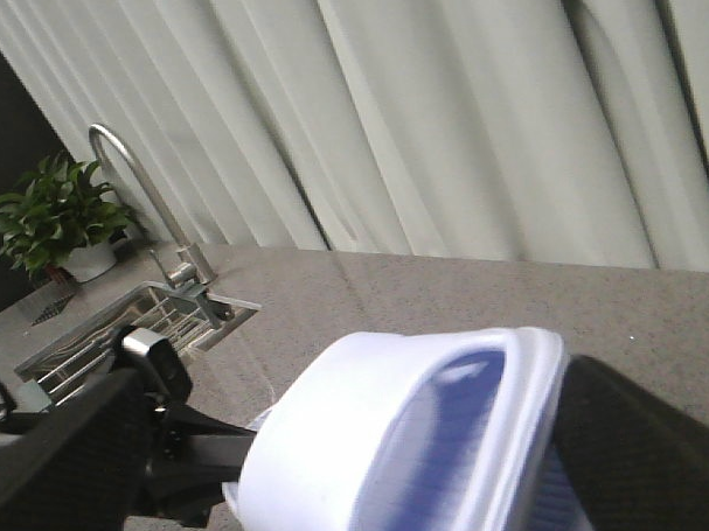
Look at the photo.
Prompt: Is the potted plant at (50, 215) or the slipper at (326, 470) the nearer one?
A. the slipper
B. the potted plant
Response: A.

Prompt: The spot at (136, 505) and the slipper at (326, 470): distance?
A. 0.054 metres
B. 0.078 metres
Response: A.

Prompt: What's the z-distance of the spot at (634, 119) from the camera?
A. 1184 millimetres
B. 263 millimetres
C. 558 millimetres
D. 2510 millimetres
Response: C.

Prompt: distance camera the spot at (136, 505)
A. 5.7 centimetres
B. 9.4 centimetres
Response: B.

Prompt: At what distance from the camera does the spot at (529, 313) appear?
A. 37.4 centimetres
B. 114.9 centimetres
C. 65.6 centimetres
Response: C.

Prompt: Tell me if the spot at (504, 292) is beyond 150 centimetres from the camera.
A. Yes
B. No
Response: B.

